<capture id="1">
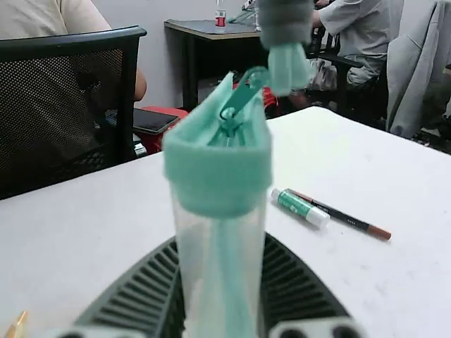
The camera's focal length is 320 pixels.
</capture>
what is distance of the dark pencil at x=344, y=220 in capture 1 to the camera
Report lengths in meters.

Approximately 0.395 m.

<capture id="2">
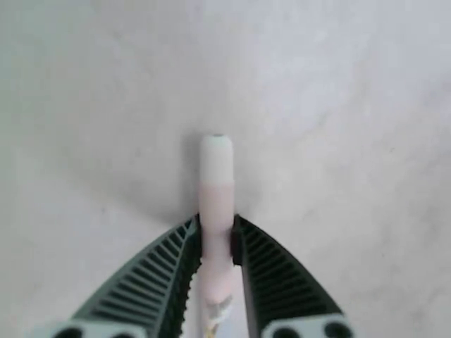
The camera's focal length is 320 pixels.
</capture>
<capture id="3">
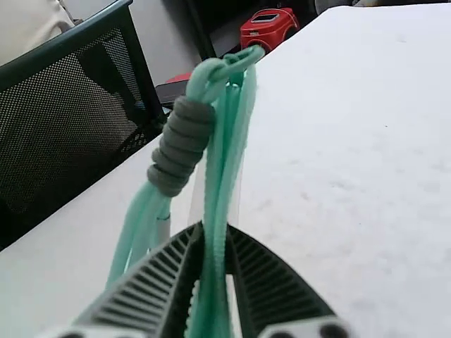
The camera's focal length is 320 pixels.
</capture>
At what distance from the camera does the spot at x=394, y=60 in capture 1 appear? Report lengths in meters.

Approximately 1.750 m.

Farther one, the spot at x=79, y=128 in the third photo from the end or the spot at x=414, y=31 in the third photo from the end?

The spot at x=414, y=31 in the third photo from the end.

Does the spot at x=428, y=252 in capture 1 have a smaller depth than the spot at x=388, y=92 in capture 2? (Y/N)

N.

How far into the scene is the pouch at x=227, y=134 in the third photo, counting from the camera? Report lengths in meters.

Approximately 0.121 m.

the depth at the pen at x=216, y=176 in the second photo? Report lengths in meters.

Approximately 0.118 m.

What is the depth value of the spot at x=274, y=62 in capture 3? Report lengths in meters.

Approximately 0.575 m.

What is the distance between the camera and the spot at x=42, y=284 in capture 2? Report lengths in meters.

Approximately 0.155 m.

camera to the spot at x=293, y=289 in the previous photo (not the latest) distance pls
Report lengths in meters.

Approximately 0.093 m.

